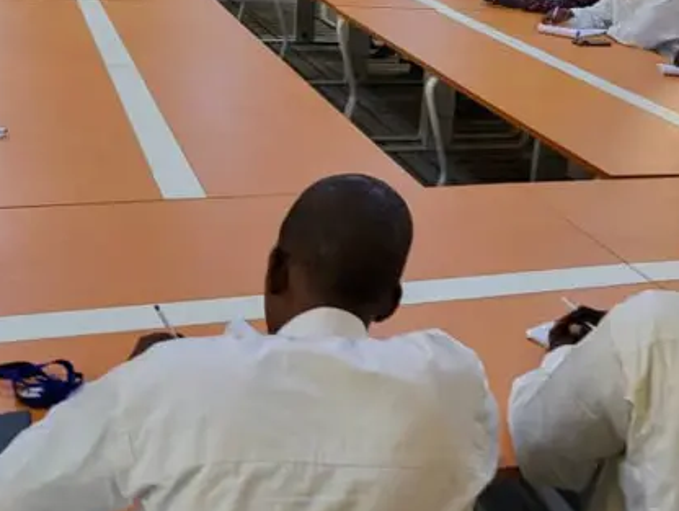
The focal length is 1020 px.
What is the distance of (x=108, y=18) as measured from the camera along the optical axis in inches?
147

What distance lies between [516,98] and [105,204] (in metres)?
1.51

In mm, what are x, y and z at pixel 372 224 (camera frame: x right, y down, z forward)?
(39, -36, 1165)

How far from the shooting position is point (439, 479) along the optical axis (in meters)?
1.05

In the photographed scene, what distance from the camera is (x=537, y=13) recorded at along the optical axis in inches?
185

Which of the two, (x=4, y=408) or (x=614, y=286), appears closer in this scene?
(x=4, y=408)

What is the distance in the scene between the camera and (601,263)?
2.00m

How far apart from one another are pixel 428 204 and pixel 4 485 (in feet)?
4.07

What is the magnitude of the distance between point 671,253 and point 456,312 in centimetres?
59

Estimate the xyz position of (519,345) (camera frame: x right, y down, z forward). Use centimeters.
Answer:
(29, 14, 165)

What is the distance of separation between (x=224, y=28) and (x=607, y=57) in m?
1.44

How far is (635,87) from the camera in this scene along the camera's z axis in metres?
3.38

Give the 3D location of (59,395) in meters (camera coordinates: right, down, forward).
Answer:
(-0.38, 0.19, 1.41)

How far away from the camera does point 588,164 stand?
2.59 meters

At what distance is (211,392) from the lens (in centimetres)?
100

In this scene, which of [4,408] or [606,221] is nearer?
[4,408]

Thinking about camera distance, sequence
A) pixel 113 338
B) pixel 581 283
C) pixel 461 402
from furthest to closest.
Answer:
pixel 581 283, pixel 113 338, pixel 461 402

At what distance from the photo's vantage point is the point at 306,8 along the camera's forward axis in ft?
22.4

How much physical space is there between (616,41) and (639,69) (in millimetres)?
520

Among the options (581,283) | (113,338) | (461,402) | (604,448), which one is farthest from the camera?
(581,283)

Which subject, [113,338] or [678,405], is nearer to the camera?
[678,405]

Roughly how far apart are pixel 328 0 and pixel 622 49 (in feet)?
4.49

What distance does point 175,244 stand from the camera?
6.30 feet
